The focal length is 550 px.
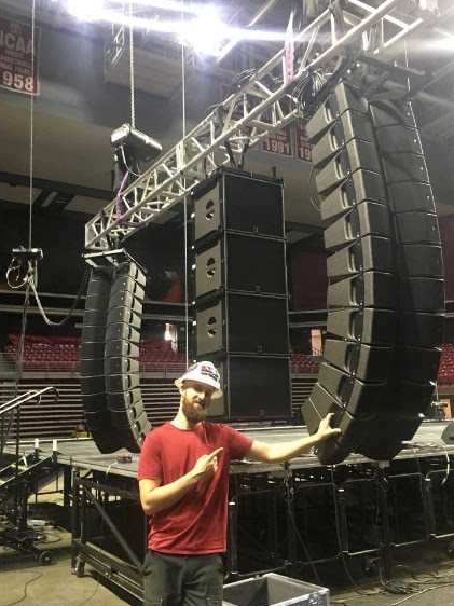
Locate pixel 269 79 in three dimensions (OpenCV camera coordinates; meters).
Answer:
(0.71, -3.77, 9.31)

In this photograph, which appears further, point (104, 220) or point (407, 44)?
point (104, 220)

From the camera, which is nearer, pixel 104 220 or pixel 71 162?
pixel 104 220

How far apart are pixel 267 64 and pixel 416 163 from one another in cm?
233

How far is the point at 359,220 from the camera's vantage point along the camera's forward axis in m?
2.66

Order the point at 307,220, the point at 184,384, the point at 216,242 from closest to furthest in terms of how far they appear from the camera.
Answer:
the point at 184,384, the point at 216,242, the point at 307,220

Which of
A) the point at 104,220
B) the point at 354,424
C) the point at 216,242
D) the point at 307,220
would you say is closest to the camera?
the point at 354,424

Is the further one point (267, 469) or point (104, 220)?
point (104, 220)

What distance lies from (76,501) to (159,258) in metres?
11.9

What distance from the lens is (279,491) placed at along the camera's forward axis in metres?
4.12

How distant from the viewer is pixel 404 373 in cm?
269

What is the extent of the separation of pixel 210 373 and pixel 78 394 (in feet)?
39.0

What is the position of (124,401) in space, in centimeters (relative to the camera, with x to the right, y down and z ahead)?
(-105, 101, 568)

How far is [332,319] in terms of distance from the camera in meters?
2.77

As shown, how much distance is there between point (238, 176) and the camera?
15.3ft

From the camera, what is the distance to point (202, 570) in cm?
195

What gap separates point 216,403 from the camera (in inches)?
164

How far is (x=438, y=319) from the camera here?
2.70 meters

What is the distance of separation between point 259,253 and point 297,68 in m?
1.50

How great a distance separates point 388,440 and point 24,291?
1315 cm

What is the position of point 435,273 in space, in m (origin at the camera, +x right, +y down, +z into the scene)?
(1.03, -0.15, 2.72)

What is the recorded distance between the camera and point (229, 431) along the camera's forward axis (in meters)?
2.17

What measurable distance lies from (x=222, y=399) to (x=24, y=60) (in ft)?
26.3
